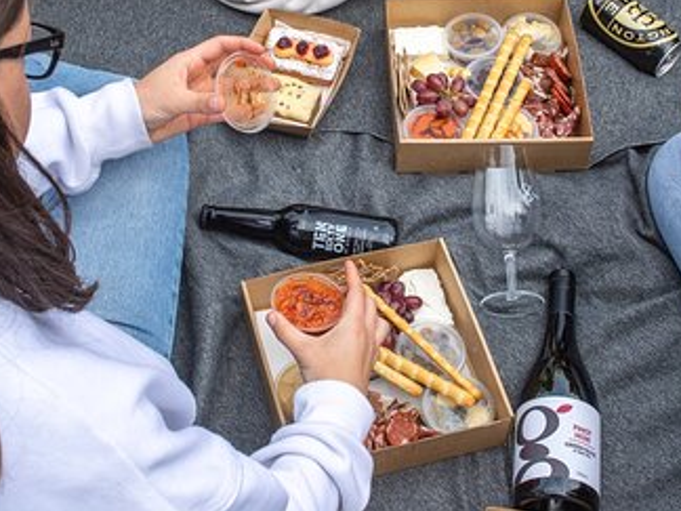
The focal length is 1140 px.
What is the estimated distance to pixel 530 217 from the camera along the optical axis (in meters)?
2.07

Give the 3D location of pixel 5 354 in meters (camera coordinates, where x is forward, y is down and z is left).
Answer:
(1.17, 0.10, 0.33)

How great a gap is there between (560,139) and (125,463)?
1222 mm

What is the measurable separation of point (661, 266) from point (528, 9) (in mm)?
633

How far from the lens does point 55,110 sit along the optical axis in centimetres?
200

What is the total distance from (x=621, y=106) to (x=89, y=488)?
5.07 ft

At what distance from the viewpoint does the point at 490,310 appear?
2056 millimetres

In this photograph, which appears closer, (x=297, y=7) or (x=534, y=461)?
(x=534, y=461)

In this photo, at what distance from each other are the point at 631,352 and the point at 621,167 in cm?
43

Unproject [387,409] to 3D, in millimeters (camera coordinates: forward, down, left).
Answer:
(1892, 251, -79)

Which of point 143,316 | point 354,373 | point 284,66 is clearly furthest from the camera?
point 284,66

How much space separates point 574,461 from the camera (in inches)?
69.9

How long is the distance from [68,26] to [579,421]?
4.73ft

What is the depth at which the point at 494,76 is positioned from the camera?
2.20m

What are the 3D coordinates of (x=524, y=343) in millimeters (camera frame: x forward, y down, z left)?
(2021, 156, -327)

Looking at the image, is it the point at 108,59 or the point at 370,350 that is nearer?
the point at 370,350

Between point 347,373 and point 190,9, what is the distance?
1.19 metres

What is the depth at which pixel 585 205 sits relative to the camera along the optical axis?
7.16ft

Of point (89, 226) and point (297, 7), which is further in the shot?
point (297, 7)

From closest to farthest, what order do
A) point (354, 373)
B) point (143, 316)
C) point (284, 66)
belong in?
point (354, 373)
point (143, 316)
point (284, 66)

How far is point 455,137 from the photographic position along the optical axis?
2182 mm

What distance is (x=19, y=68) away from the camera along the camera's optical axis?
4.31ft

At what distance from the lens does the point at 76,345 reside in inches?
50.6
